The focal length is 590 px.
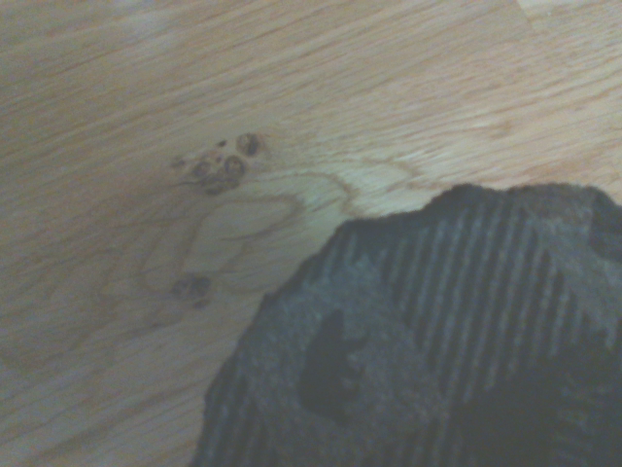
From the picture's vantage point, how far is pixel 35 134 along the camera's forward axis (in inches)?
7.85

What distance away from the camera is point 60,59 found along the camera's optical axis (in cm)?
20.9

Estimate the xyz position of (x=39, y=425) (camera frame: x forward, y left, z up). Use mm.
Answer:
(172, 79, -57)

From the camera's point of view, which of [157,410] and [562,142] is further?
[562,142]

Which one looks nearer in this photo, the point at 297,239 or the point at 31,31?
the point at 297,239

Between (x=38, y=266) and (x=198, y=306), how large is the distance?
5.2cm

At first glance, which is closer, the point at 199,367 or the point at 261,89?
the point at 199,367

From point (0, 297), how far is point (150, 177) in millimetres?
58

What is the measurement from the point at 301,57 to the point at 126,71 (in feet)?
0.201

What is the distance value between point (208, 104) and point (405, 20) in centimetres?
7.7

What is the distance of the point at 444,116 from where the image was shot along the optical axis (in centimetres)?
20.1

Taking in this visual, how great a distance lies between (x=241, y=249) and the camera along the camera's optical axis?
187 millimetres

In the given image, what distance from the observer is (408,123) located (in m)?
0.200

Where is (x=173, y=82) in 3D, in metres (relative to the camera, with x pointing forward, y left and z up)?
(0.206, 0.048, 0.051)

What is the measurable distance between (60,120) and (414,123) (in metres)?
0.120

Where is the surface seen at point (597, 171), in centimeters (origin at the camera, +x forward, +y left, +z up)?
(19.4, -9.3, 1.8)

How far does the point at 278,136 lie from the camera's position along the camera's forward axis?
19.9cm

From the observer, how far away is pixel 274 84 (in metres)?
0.205

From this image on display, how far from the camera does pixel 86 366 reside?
17.7 centimetres

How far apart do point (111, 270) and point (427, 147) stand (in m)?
0.110

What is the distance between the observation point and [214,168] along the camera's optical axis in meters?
0.195
